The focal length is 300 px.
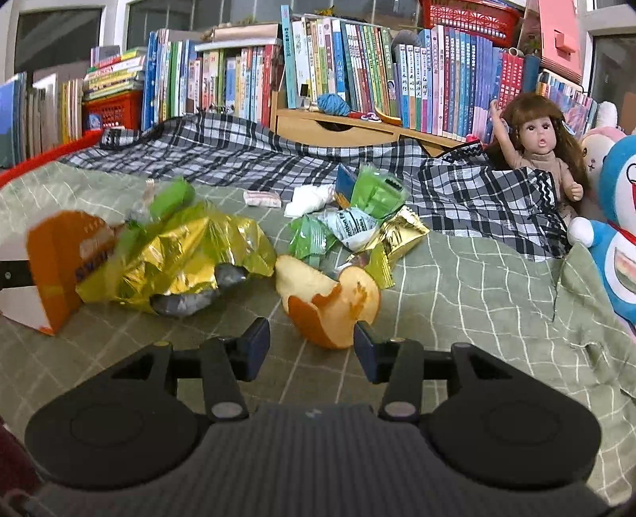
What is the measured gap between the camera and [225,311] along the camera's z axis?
0.204 meters

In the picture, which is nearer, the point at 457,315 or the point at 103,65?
the point at 457,315

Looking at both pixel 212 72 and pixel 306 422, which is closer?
pixel 306 422

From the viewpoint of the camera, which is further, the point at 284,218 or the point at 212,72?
the point at 212,72

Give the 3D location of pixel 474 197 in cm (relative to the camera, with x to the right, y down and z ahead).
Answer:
(26.7, -9.7, 44.2)

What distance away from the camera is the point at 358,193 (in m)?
0.249

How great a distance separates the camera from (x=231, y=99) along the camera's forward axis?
606 mm

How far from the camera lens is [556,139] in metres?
0.334

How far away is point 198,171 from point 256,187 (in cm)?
13.9

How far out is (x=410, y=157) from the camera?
522 mm

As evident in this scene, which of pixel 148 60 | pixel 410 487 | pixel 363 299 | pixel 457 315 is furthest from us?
pixel 148 60

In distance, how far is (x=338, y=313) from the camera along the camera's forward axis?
0.179 m

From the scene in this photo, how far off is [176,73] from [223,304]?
0.642 meters

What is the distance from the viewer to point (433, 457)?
4.1cm

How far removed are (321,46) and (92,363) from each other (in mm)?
650

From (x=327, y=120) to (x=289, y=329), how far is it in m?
0.467

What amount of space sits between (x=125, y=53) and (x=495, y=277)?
91.7cm

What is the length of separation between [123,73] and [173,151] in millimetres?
339

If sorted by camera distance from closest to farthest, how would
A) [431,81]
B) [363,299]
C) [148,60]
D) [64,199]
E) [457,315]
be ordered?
[363,299]
[457,315]
[64,199]
[431,81]
[148,60]

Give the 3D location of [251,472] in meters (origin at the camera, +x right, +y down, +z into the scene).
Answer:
(-0.011, 0.036, 0.039)

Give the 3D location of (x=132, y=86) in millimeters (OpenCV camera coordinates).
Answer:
(-449, -412, 540)

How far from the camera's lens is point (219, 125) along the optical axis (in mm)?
576

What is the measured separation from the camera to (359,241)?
24.5 cm
